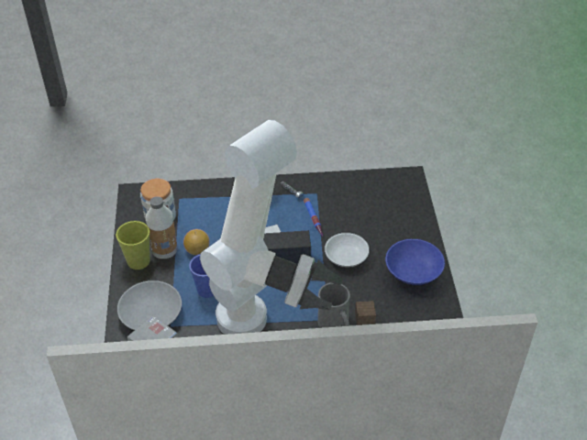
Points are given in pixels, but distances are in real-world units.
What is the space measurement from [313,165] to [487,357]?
1.784m

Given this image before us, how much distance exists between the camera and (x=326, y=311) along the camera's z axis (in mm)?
1924

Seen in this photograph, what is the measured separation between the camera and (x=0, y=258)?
296.2cm

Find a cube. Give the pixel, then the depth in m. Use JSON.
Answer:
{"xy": [365, 313], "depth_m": 1.965}

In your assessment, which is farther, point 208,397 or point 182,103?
point 182,103

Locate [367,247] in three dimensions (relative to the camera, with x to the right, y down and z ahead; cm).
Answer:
(18.2, 6.7, 212.5)

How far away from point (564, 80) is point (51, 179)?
2136 mm

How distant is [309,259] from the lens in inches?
63.05

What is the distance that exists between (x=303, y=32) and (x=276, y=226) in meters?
1.951

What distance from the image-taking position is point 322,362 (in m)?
1.547

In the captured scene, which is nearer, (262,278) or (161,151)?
(262,278)

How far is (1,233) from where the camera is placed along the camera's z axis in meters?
3.045

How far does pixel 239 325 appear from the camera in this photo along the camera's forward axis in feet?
6.396

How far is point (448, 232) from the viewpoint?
3.032 meters

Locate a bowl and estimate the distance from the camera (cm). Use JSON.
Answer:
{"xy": [347, 249], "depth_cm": 215.0}

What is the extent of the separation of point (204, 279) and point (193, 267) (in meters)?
0.052

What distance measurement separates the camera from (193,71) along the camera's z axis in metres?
3.699

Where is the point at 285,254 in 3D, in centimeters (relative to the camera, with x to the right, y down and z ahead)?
(-1.9, 8.2, 206.1)
